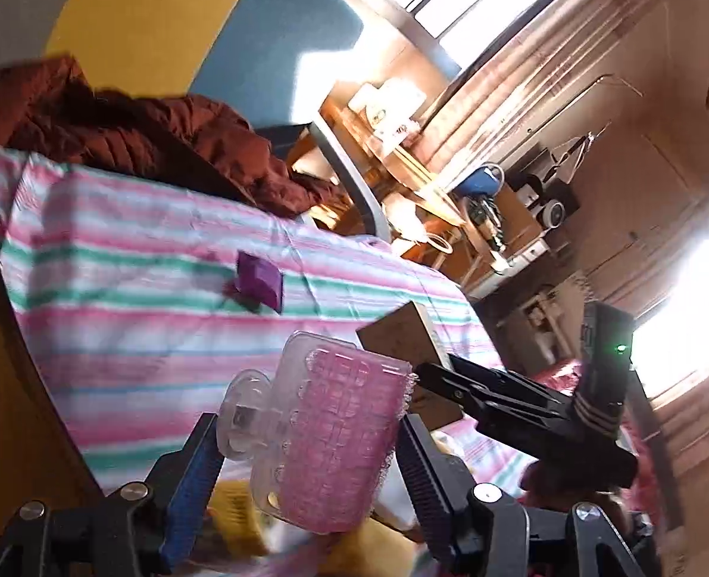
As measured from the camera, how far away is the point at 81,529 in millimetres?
51

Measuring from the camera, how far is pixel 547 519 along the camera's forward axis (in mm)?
65

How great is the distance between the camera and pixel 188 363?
27.1 cm

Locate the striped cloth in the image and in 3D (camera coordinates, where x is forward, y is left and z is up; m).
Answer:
(128,288), at (0.266, 0.189, 0.003)

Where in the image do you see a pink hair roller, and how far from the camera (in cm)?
[335,441], 10.3 cm

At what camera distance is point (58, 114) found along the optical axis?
1.090 feet

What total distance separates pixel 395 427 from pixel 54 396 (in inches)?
8.59

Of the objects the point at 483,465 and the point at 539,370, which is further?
the point at 539,370

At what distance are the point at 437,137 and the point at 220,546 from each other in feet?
5.37

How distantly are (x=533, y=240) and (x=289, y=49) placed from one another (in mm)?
1851

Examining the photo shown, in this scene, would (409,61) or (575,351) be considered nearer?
(409,61)

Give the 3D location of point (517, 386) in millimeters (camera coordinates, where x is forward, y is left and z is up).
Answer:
(279, -139, -78)

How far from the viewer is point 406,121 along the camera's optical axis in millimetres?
1318

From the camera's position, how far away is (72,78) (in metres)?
0.34

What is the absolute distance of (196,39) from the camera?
0.64 metres

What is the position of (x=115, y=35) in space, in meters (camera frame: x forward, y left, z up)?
(0.520, 0.479, 0.567)

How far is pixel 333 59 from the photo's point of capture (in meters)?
0.89

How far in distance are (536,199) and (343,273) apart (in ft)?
7.17
